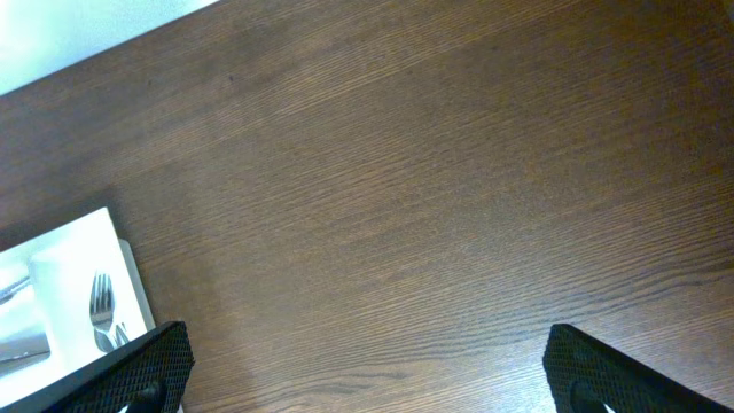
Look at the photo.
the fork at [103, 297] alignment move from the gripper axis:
left by 25.6 cm, down by 16.2 cm
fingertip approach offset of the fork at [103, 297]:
21.7 cm
